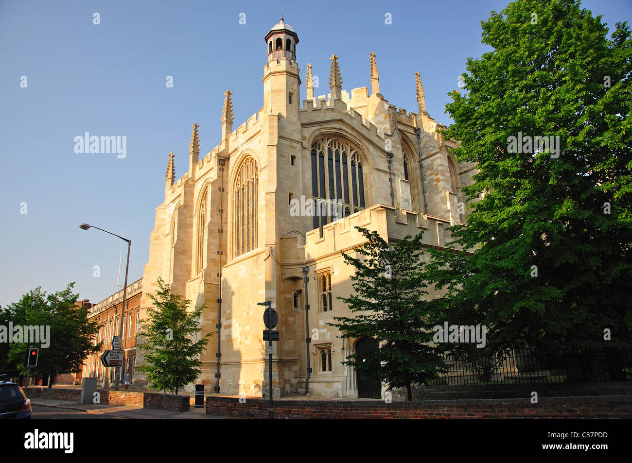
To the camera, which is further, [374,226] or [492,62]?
[374,226]

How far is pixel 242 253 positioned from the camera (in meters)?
28.2

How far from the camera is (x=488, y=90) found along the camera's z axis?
1468 cm

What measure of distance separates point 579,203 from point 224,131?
80.2 feet

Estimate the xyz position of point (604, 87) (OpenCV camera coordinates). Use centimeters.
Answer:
(826, -413, 1295)

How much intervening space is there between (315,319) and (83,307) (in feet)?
77.3

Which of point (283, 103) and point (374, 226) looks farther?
point (283, 103)

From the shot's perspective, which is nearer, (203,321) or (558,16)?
(558,16)

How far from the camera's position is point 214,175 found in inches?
1229

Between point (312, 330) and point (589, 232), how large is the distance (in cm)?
1241

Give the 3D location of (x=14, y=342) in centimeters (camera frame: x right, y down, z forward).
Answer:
(-2191, 806, 3294)

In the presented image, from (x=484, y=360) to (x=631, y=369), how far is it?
423 centimetres

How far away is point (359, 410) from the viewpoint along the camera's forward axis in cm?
1092

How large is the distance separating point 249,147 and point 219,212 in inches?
202

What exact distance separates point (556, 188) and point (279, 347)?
13.9 metres

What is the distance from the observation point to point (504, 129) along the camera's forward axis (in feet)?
45.1

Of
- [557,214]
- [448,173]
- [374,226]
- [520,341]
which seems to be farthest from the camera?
[448,173]

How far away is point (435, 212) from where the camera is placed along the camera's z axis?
3198cm

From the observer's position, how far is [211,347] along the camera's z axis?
1045 inches

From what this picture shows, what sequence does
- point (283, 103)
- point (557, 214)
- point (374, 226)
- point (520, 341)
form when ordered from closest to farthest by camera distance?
point (557, 214) → point (520, 341) → point (374, 226) → point (283, 103)

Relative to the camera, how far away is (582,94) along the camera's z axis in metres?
12.4

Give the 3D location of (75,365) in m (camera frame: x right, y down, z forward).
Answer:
(-17.31, 9.63, 32.59)

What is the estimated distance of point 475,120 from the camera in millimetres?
14867
